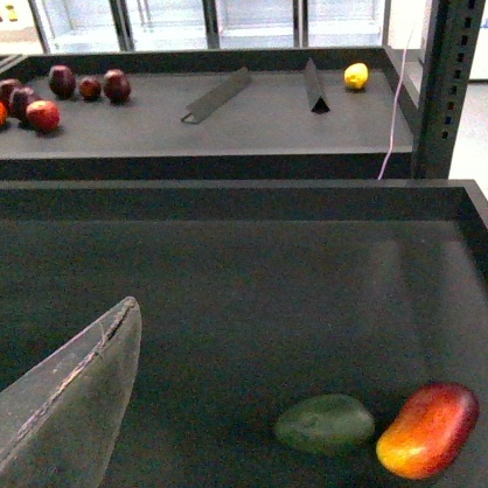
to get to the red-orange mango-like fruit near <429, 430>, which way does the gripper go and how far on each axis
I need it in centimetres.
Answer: Right 12.1 cm, down 33.1 cm and forward 20.3 cm.
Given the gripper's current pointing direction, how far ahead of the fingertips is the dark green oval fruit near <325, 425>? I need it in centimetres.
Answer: About 21.3 cm.
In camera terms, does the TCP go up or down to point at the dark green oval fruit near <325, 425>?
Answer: Down.
